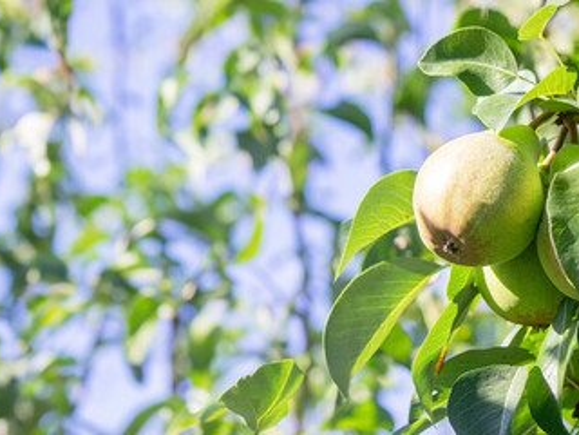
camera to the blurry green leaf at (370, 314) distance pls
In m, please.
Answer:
0.825 m
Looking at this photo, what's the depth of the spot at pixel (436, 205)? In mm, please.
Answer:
770 mm
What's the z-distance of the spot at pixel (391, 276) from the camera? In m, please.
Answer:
0.833 m
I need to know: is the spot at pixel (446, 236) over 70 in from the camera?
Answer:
No
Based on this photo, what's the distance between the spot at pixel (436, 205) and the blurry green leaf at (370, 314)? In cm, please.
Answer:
8.2 cm
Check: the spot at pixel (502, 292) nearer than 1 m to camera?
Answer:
Yes
